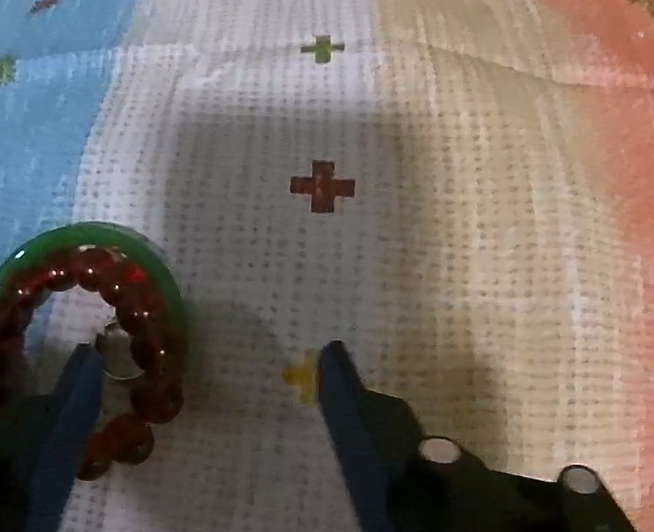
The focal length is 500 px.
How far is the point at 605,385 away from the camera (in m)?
0.137

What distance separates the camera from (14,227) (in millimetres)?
147

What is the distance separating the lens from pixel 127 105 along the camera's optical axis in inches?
6.61

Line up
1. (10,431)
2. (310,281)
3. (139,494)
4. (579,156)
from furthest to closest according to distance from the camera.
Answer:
(579,156)
(310,281)
(139,494)
(10,431)

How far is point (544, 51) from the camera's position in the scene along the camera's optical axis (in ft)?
0.607

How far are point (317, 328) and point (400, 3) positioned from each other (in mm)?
142

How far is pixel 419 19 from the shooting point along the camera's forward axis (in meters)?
0.187

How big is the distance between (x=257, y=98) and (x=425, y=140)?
0.061m

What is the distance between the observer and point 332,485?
4.84 inches

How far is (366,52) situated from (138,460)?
0.158 m

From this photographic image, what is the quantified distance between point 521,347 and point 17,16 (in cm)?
26.3

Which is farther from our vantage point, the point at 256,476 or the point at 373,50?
the point at 373,50

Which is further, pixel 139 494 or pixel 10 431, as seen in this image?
pixel 139 494

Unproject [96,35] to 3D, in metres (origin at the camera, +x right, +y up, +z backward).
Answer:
(-0.096, 0.101, -0.182)

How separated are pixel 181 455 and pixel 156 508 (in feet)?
0.056

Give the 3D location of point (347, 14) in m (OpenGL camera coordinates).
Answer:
(0.012, 0.101, -0.186)

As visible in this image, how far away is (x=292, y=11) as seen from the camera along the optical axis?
186mm

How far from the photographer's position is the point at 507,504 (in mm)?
71

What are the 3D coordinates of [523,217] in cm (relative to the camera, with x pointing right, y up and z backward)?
(6.5, 1.5, -15.5)

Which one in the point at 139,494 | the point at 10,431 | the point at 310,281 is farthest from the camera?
the point at 310,281

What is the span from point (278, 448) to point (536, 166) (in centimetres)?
12.4

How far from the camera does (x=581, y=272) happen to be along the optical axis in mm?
149

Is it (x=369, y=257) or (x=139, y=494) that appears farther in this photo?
(x=369, y=257)
